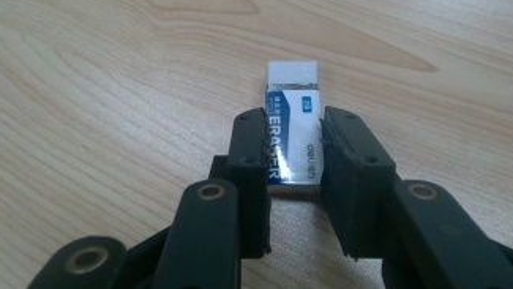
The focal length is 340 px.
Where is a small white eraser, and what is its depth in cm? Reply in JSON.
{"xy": [292, 130], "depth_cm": 9.1}
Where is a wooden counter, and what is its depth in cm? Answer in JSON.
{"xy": [89, 46], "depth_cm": 13.7}
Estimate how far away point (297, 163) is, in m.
0.088
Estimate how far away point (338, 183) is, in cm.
7.9
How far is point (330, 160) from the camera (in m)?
0.084
